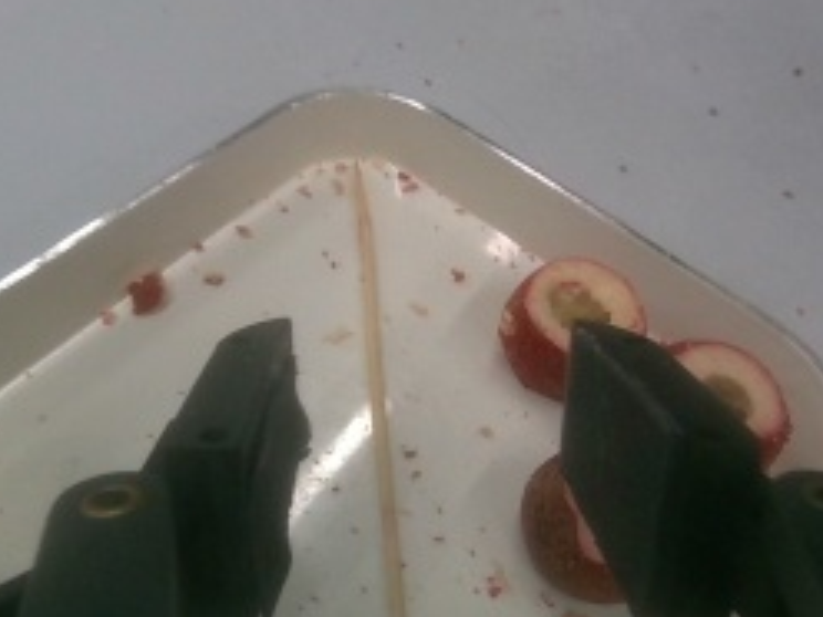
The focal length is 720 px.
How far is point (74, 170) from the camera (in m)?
0.186
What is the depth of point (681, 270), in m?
0.162
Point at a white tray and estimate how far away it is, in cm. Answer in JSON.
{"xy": [28, 399], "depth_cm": 14.6}
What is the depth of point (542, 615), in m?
0.133
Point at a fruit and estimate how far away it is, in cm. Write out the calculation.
Location: (575, 290)
Endpoints: (511, 364), (620, 277)
Apparent span = sqrt((620 - 511)^2 + (364 - 277)^2) = 139 px
Real span: about 3.1 cm
Distance from the camera = focal length * real span / apparent span = 720 * 3.1 / 139 = 16.1 cm
